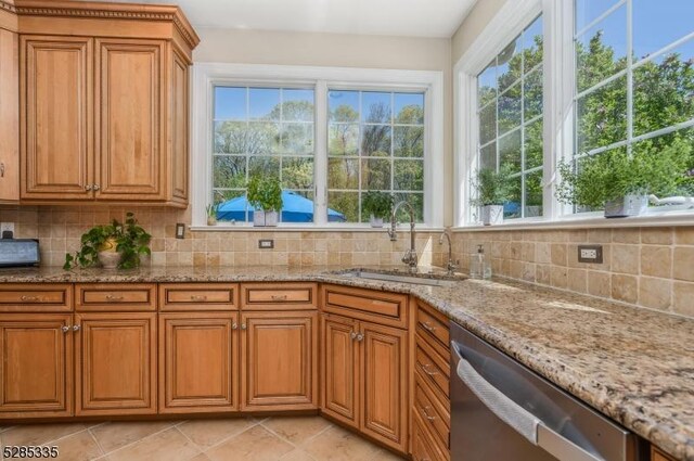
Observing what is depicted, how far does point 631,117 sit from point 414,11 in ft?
5.90

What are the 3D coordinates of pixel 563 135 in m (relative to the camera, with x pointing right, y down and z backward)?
(1.03, -0.45, -1.83)

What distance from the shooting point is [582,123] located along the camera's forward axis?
69.4 inches

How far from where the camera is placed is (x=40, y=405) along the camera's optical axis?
227 centimetres

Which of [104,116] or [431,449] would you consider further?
[104,116]

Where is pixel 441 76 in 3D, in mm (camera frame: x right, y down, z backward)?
(759, -1232, -3080)

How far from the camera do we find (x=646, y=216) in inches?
50.6

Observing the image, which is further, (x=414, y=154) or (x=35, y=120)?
(x=414, y=154)

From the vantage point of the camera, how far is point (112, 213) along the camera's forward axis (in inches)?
113

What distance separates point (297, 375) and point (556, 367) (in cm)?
185

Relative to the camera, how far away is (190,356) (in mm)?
2330

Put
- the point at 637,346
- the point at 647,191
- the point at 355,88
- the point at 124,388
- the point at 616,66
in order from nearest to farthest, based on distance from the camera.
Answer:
the point at 637,346 → the point at 647,191 → the point at 616,66 → the point at 124,388 → the point at 355,88

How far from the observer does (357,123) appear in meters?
3.14

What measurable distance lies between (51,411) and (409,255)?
7.84 feet

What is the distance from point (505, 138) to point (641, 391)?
2.06 m

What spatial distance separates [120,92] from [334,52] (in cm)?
155

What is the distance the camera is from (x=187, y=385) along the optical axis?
233 centimetres

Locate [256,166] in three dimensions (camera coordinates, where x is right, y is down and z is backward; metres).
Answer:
(-0.72, -0.51, -3.07)

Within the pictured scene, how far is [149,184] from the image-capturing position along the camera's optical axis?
255 centimetres

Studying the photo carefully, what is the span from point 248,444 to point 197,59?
2.68 meters

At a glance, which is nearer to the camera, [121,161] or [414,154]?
[121,161]

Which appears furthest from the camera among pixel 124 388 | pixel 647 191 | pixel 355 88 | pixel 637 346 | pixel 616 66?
pixel 355 88

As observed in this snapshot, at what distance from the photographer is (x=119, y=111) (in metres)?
2.53
